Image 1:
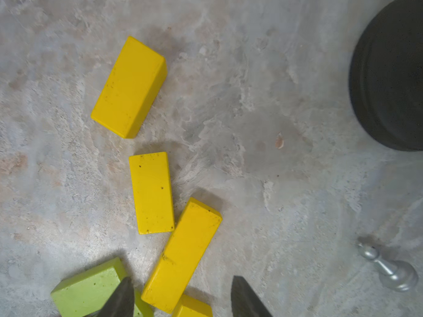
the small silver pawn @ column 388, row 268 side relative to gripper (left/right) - Right
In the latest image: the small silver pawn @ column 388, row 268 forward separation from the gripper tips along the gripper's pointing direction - 57 millimetres
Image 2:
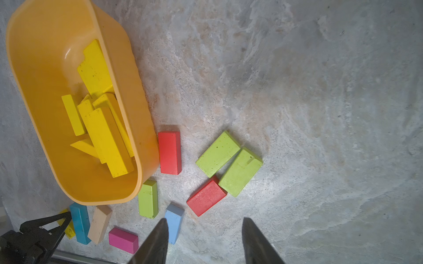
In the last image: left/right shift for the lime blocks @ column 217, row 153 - Right by 13 millimetres
